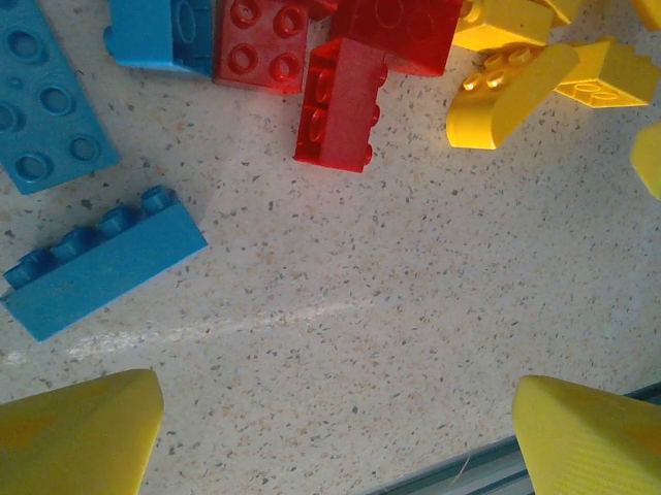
Compared with the long blue brick at <103, 263>, is point <454, 68> farther from the camera? Write 1 for yes and 0 for no.
1

Estimate how far from the lens point <265, 224> is.
Roughly 18.5 cm.

Tell me the distance between point <60, 182> and the flat blue plate at <46, 113>.
Roughly 2.2 cm.

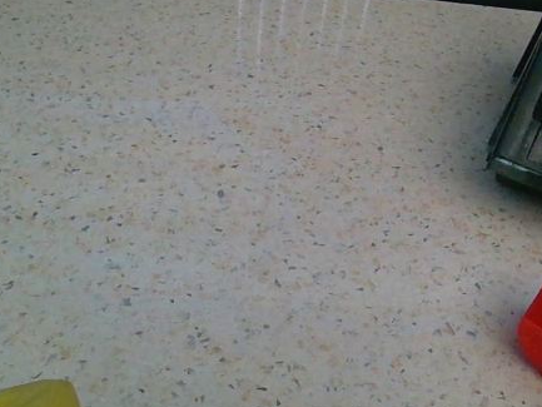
Compared with point <433, 350>, is point <483, 112> farther from the camera? Write 1 for yes and 0 for no.
1

Estimate how far from the lens point <247, 93> is.
Roughly 30.0 cm.

Tell me the distance between point <538, 328> and point <483, 112>.
Roughly 17.7 cm.

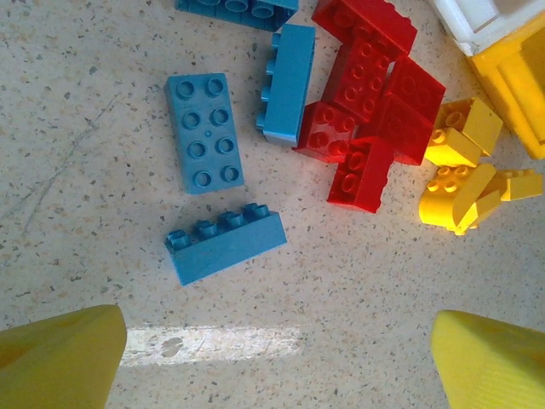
Compared with the flat blue lego at <203, 132>, is point <350, 214> farther from the camera? Write 1 for yes and 0 for no.
1

Estimate how far from the lens point <341, 356> is.
Roughly 25.5 cm.

Tell me the distance between the flat blue lego at <203, 132> and point <350, 214>.
Roughly 12.6 cm.

